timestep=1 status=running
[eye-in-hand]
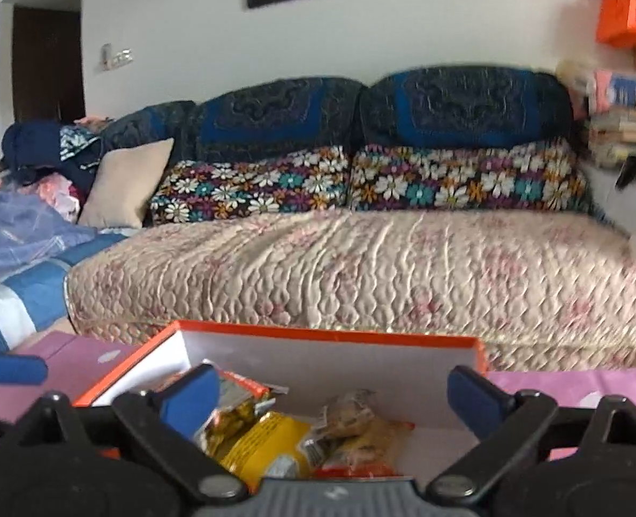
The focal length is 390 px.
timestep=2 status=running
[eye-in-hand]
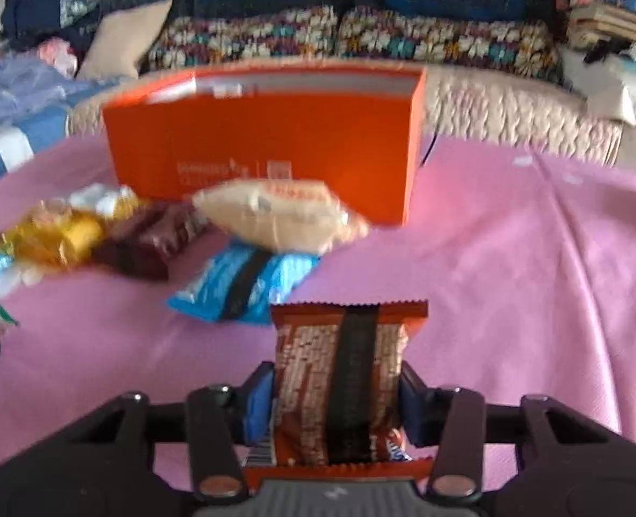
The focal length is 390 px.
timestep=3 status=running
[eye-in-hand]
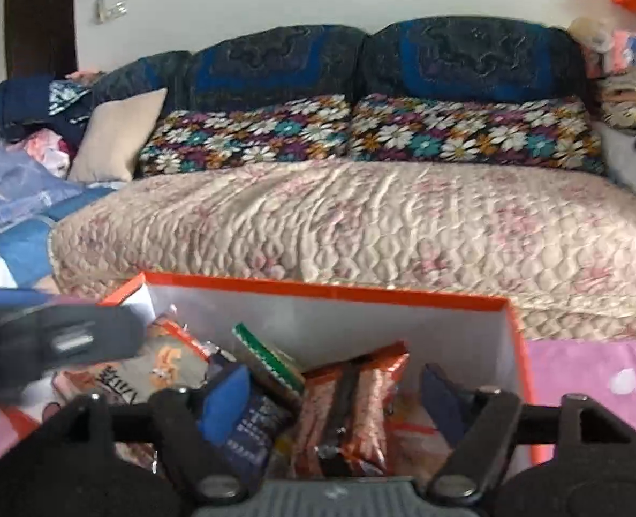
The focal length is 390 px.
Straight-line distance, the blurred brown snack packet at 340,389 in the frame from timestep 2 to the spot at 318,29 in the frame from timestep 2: 1.40m.
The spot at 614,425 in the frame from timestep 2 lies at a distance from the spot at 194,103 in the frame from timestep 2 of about 0.36m.
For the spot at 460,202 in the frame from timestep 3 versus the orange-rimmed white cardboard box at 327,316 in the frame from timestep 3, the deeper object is the spot at 460,202 in the frame from timestep 3.
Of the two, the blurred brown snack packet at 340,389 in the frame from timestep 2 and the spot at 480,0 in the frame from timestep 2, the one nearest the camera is the blurred brown snack packet at 340,389 in the frame from timestep 2.
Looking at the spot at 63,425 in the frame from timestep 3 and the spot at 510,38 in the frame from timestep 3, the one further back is the spot at 510,38 in the frame from timestep 3.
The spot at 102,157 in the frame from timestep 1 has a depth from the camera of 1.63m.
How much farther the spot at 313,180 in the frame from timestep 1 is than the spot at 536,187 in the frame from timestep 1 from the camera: 0.26m.
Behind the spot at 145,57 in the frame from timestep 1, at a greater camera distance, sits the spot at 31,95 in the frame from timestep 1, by 0.64m.
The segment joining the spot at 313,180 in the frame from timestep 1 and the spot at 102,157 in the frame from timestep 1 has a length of 1.08m.
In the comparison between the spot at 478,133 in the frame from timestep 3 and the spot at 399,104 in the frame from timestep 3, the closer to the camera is the spot at 478,133 in the frame from timestep 3.
